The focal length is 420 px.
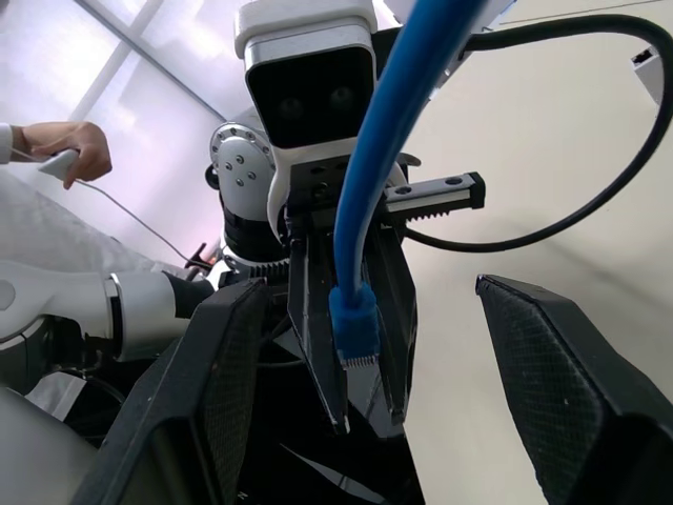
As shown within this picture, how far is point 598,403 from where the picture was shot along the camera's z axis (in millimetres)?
57

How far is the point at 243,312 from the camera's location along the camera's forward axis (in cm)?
8.1

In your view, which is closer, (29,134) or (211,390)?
(211,390)

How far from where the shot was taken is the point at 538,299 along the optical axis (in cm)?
7.8

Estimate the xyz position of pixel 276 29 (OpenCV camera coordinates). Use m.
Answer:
(-0.016, -0.065, 0.119)

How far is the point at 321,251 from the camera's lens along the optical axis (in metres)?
0.153

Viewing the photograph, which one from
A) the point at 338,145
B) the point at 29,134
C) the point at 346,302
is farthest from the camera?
the point at 29,134

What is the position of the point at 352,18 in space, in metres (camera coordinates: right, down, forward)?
(0.007, -0.069, 0.120)

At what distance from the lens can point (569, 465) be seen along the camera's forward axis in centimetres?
6.4

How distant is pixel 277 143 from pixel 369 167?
0.287 ft

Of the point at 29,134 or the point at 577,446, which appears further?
the point at 29,134

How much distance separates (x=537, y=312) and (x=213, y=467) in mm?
61

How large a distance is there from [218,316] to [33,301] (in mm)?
255

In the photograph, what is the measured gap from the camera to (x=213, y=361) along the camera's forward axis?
0.065 meters

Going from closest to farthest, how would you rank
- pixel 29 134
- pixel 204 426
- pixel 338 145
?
pixel 204 426
pixel 338 145
pixel 29 134

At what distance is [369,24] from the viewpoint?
123mm

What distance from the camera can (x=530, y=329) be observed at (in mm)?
76

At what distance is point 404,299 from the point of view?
0.434 feet

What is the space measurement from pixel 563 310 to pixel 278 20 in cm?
10.6

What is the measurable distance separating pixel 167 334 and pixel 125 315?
3.5cm

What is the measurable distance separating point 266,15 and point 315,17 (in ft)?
0.049

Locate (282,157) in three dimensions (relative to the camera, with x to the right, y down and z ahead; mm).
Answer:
(-17, -35, 151)

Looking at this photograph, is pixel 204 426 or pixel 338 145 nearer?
pixel 204 426
